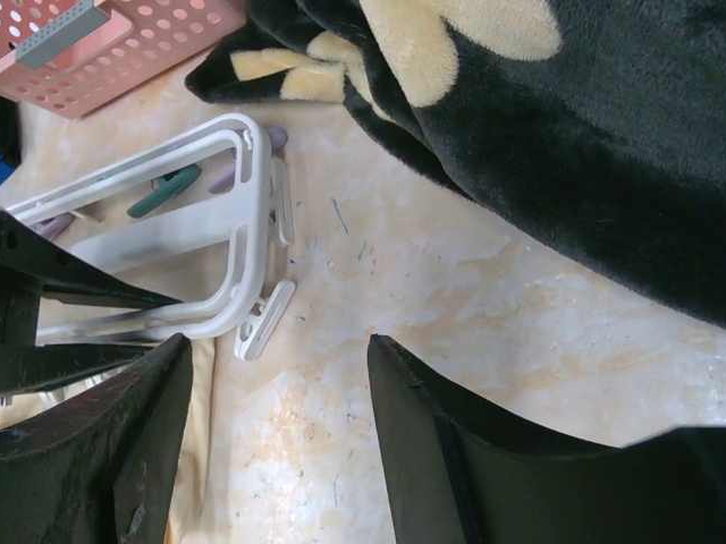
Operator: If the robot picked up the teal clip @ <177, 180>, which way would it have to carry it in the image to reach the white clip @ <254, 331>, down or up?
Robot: Down
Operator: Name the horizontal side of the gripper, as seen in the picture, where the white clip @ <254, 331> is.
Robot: Left
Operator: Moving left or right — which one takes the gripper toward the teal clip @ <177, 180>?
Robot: Left
